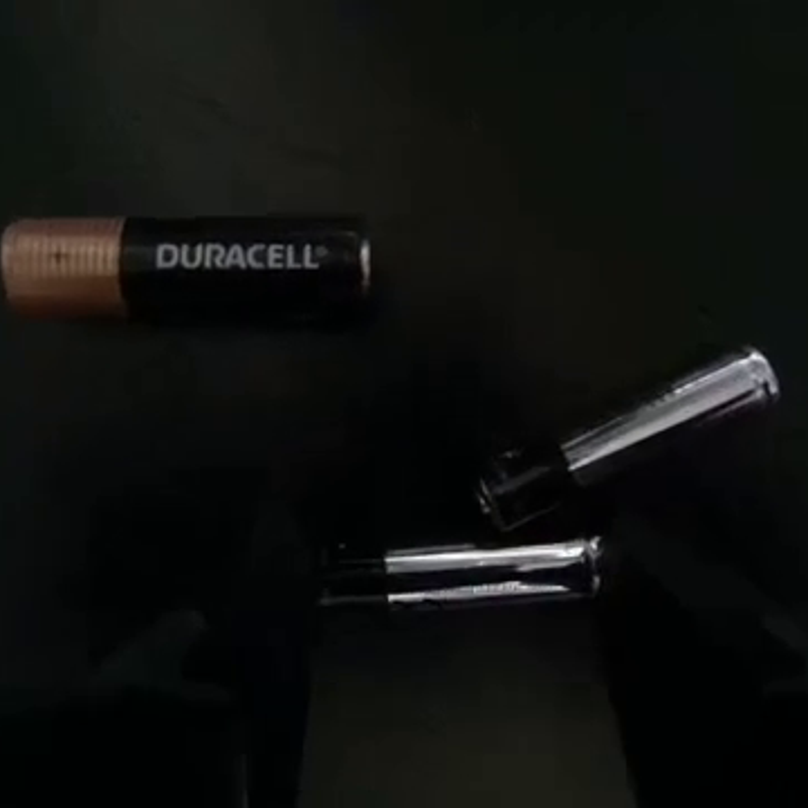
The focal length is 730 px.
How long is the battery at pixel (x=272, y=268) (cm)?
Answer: 5
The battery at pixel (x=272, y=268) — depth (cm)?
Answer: 9
